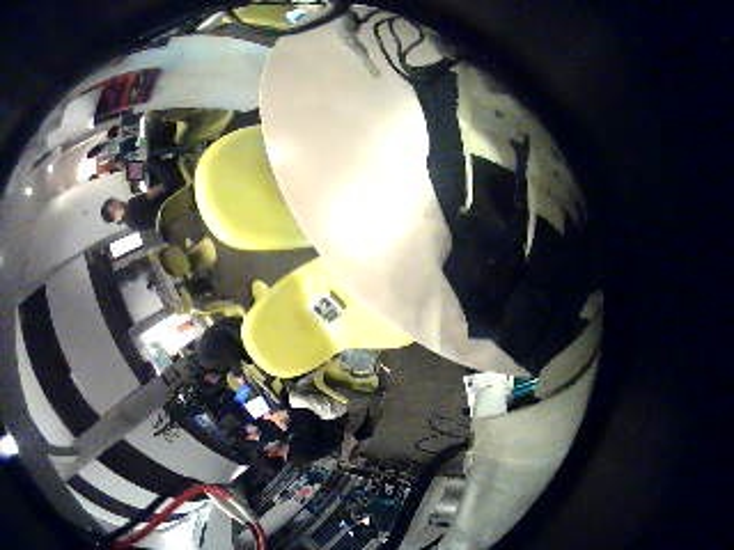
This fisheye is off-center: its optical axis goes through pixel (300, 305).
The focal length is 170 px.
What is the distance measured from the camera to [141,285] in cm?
406.2

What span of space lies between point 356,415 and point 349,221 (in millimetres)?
1291

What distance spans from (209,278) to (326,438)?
3106 millimetres

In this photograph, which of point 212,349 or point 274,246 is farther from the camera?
point 212,349

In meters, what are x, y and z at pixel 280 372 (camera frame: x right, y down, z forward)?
(-0.081, 0.312, 0.762)

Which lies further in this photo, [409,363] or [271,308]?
[409,363]

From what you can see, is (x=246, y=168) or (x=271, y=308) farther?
(x=271, y=308)

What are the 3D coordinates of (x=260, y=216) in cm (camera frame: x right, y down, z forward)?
(-11.0, -25.6, 45.3)

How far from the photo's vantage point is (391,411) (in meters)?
1.592

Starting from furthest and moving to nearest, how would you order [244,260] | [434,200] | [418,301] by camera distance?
1. [244,260]
2. [418,301]
3. [434,200]

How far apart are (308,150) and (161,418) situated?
165.51 inches

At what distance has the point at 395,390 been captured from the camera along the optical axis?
4.654 feet

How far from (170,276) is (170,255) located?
0.927ft

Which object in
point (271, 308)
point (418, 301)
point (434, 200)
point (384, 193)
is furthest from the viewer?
point (271, 308)

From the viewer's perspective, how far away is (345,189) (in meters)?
0.247

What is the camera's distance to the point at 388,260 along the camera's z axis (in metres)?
0.263

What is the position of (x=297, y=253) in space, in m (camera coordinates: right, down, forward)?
(-0.013, -0.447, 1.432)

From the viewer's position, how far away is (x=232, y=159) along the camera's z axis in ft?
1.244

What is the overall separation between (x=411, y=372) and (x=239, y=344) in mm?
1511

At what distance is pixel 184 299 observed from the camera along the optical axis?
2.872 m

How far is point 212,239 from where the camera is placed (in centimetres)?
228.1

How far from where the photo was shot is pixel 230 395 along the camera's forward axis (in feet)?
11.539

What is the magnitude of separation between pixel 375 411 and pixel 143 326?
6.874 meters
